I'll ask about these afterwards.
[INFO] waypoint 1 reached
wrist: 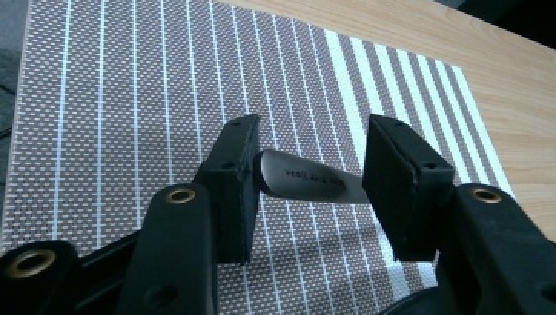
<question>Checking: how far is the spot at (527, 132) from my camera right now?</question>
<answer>30.1 cm</answer>
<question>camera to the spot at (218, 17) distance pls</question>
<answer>18.1 cm</answer>
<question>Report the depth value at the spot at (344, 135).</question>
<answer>18.9 cm</answer>
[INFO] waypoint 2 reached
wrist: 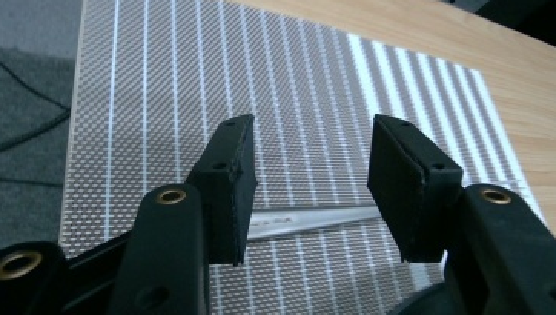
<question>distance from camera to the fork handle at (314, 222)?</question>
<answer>15.7 cm</answer>
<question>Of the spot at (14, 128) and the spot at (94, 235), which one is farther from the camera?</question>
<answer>the spot at (14, 128)</answer>
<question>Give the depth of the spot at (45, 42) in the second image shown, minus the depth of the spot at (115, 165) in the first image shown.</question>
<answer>67.1 cm</answer>
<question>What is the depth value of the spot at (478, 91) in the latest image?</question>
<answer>27.6 cm</answer>
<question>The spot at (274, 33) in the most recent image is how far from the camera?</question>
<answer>19.6 cm</answer>
